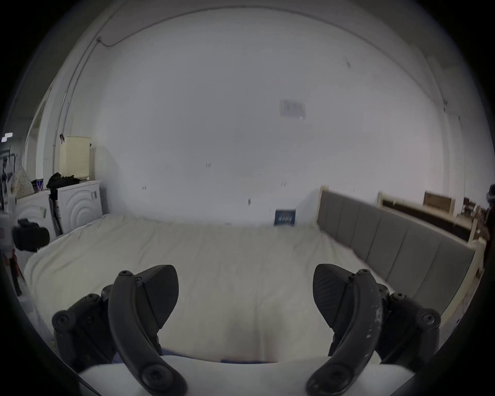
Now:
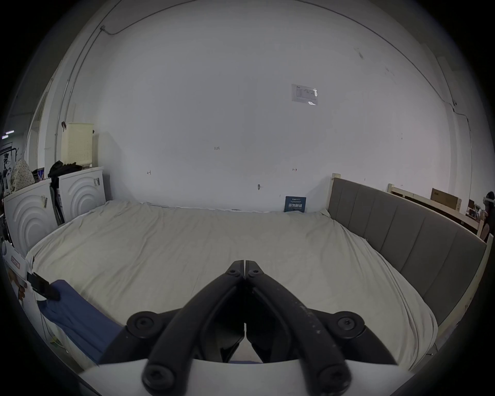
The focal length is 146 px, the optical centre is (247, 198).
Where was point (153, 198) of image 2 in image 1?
[148, 213]
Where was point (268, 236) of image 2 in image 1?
[256, 249]
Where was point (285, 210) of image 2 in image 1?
[275, 224]
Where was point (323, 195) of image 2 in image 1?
[313, 207]
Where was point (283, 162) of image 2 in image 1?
[272, 177]
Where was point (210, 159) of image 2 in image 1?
[202, 176]
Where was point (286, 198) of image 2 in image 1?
[275, 212]
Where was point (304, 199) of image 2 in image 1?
[293, 212]
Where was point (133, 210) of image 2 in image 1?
[130, 224]
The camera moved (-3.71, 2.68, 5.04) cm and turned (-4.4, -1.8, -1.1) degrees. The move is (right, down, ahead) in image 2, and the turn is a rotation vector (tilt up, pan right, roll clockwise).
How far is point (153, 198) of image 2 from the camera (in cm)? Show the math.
Match in image 1: (148, 213)
Lens distortion: too large to triangulate
Estimated depth ≈ 117.7 cm
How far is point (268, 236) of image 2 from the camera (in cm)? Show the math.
Match in image 1: (256, 249)
Lens distortion: small
Corrected for the turn = (256, 249) rotated by (4.4, 1.8, 1.1) degrees = (259, 237)
Shift in x = 259 - 268 = -9 px, too small to triangulate
Estimated depth ≈ 72.8 cm
